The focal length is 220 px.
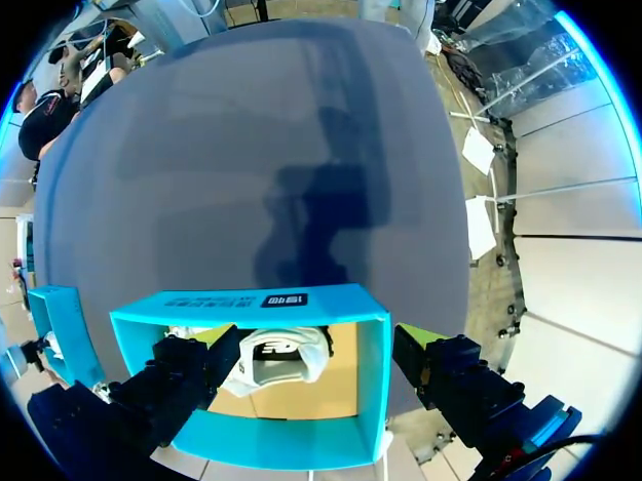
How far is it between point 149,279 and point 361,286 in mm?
395

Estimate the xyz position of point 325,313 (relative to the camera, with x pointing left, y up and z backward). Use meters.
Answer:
(-0.004, -0.075, -0.215)

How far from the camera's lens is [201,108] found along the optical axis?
1.061ft

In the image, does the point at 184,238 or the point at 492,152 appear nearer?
the point at 184,238

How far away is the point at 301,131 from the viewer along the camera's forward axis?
33.4 cm

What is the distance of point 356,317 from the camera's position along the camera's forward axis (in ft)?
0.657

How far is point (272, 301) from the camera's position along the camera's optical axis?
0.266 meters

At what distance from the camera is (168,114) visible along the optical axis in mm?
319

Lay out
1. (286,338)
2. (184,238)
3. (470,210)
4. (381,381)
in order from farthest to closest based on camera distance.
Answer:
(470,210), (184,238), (286,338), (381,381)

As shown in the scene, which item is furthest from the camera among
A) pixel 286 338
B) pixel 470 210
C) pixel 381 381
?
pixel 470 210

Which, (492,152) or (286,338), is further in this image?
(492,152)

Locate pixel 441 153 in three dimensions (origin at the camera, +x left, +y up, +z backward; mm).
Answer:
(-232, 169, -349)

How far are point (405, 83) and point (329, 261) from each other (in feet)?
1.312

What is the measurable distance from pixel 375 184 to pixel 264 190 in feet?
0.590

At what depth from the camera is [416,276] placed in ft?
1.138

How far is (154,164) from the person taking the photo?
0.320 m

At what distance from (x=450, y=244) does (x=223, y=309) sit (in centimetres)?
38.3

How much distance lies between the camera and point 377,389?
220 millimetres

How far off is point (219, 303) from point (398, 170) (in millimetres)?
348

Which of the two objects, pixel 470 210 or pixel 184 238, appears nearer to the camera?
pixel 184 238

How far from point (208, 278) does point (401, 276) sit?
1.070 feet

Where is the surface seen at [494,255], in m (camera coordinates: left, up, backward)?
(-1.226, -0.101, -1.171)

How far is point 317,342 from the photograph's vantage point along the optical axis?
24.9 cm
